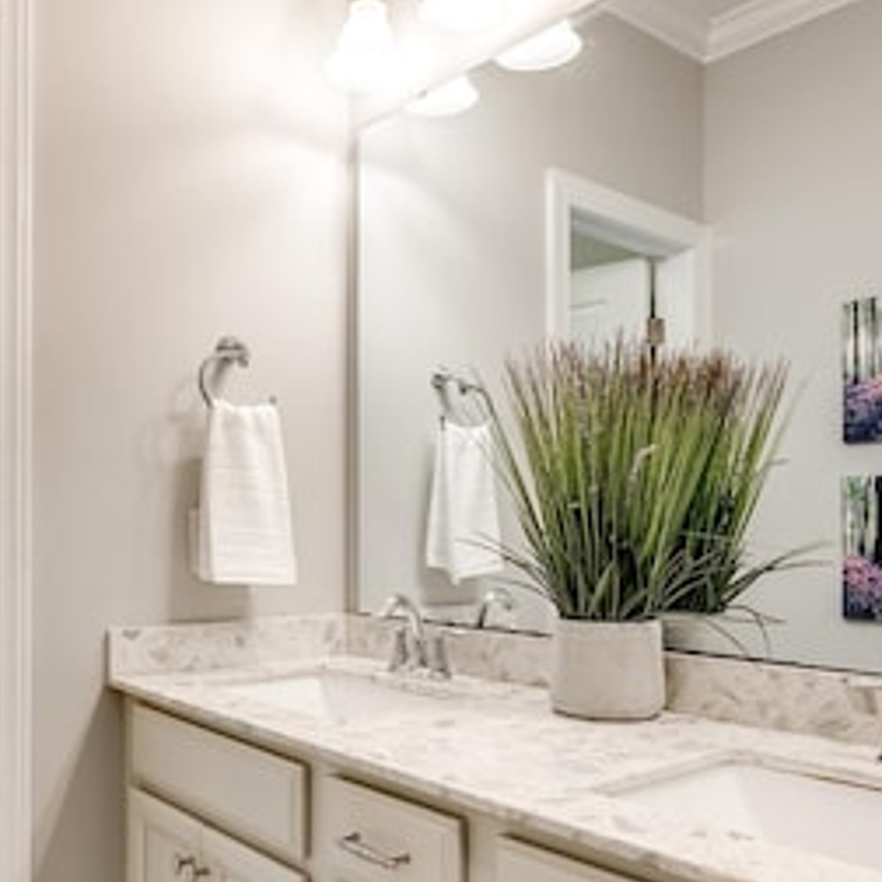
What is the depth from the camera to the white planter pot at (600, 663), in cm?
139.6
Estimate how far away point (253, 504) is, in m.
1.846
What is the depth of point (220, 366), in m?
1.887
